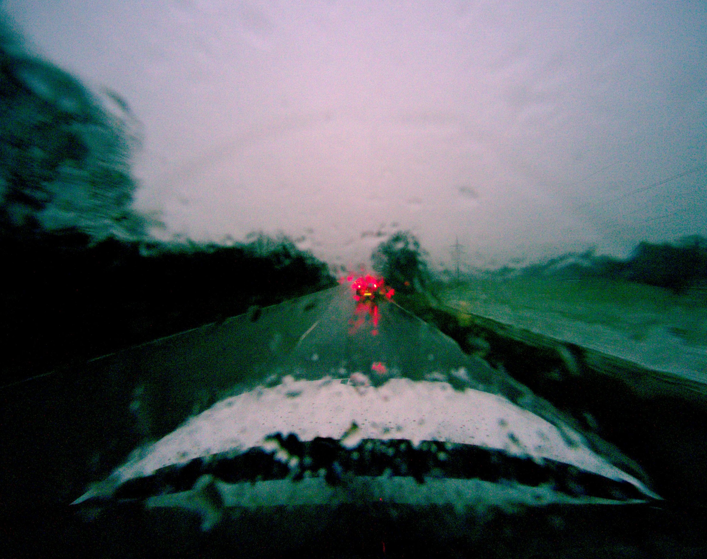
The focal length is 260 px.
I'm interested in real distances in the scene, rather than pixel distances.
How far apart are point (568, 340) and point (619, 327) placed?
909 cm

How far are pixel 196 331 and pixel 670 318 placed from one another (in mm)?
37574

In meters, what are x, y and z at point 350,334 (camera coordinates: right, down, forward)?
(-0.23, 1.56, 7.37)

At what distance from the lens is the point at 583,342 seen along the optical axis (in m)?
16.8

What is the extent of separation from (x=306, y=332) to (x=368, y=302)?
35.9ft

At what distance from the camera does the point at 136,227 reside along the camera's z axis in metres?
13.3

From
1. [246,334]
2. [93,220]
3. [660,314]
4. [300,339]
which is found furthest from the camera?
[660,314]

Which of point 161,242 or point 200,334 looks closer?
point 200,334

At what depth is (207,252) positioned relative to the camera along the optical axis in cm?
1911

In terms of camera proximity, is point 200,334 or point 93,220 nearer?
point 200,334

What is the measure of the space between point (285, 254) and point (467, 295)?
3591 centimetres

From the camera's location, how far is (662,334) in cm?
1853

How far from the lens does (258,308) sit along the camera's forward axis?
14.5 m

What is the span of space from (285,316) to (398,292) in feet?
58.9

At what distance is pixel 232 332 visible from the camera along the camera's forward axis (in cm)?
809

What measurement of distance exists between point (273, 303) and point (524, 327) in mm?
20217

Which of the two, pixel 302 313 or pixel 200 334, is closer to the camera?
pixel 200 334

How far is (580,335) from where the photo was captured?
61.4 feet

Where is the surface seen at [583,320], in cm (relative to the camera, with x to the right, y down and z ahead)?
(2116, 392, 2489)

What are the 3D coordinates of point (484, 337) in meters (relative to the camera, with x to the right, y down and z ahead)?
(3.19, 1.49, 6.70)

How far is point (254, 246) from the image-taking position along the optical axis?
31.9 meters

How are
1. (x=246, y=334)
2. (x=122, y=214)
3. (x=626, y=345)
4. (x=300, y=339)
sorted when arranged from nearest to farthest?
(x=300, y=339) < (x=246, y=334) < (x=122, y=214) < (x=626, y=345)

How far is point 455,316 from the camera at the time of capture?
377 inches
